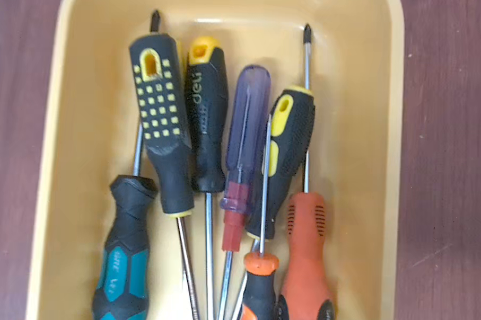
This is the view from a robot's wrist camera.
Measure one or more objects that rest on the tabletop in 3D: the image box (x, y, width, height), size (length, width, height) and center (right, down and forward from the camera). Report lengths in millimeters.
- black plastic object: [130, 33, 64, 183], [87, 25, 54], [-40, -13, 207] mm

